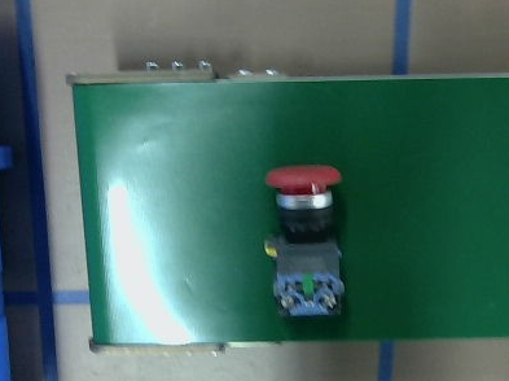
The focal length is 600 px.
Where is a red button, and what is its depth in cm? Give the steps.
Position in the image: (310, 178)
Edges: (266, 179), (341, 179)
Size in the image = 341 - 266 = 75 px
True size ~ 4.1 cm
Depth = focal length * true size / size in the image = 600 * 4.1 / 75 = 32.8 cm
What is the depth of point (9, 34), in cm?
38.5
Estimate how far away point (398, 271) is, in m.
0.344
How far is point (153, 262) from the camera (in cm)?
34.4
